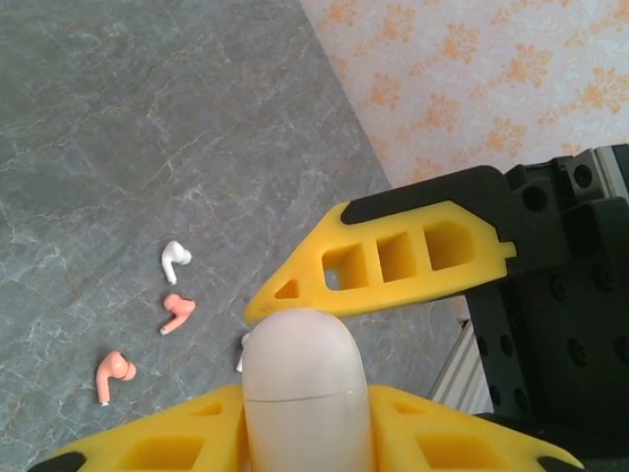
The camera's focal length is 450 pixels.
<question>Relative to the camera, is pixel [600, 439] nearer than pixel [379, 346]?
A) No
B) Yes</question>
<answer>B)</answer>
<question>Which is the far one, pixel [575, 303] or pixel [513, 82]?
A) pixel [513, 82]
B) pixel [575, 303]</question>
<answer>A)</answer>
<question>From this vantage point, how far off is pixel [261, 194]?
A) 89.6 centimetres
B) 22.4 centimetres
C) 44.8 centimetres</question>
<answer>C)</answer>
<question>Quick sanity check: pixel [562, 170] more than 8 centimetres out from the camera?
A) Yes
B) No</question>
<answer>A)</answer>
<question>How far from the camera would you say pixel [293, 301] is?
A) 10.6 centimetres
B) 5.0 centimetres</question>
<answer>A)</answer>
